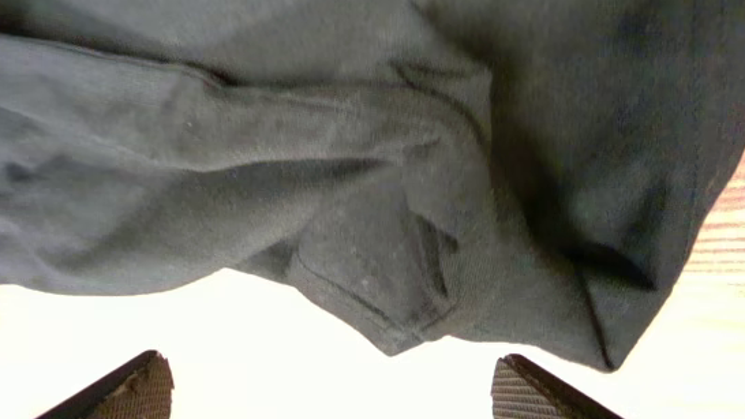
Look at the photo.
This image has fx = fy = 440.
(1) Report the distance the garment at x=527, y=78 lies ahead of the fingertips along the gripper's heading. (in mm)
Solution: Approximately 80 mm.
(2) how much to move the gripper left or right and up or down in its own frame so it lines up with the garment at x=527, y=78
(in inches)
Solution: 2.6 in to the right / 2.0 in up.
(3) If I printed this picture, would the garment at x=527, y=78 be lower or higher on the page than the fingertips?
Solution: Higher.
